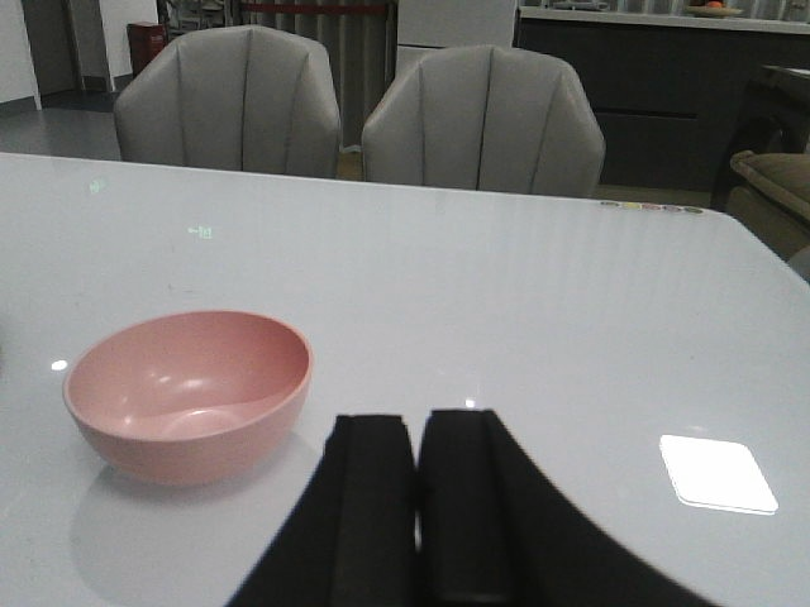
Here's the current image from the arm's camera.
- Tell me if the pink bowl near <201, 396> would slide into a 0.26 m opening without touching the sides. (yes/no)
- yes
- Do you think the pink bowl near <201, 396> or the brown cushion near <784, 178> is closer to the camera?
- the pink bowl
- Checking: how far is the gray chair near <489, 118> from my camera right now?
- about 1.310 m
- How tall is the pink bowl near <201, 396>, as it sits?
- about 0.060 m
